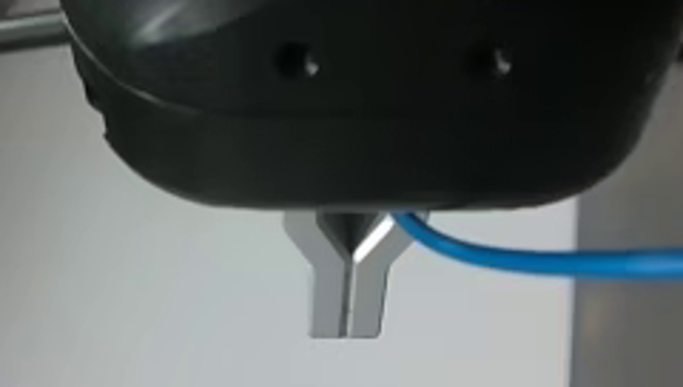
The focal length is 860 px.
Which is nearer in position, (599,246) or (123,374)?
(599,246)

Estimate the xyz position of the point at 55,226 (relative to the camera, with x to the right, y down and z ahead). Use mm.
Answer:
(-523, 59, 1553)

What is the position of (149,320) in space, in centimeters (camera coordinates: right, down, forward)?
(-30.3, 19.9, 133.8)

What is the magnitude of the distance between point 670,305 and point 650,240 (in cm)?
3.4

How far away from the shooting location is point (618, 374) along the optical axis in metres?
0.339

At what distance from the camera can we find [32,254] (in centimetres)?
151.9

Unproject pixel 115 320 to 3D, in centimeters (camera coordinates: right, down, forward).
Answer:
(-36.3, 20.3, 135.8)

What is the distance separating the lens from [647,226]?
38.0 cm

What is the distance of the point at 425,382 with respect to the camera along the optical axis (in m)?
1.119

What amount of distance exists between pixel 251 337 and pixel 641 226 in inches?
36.78

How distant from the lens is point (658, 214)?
383mm

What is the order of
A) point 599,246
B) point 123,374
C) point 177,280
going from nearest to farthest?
1. point 599,246
2. point 123,374
3. point 177,280

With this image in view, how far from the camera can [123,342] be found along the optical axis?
132.2cm

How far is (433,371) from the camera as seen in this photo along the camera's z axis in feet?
3.691

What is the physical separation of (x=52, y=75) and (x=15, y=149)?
215 millimetres

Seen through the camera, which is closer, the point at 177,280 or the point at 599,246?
the point at 599,246

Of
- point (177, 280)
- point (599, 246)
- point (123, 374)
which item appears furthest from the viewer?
point (177, 280)

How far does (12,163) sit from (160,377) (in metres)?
0.689

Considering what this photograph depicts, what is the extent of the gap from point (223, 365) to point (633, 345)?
956 mm

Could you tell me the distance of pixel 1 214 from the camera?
5.319 ft

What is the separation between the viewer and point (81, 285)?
1433mm

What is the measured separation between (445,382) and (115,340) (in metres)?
0.539
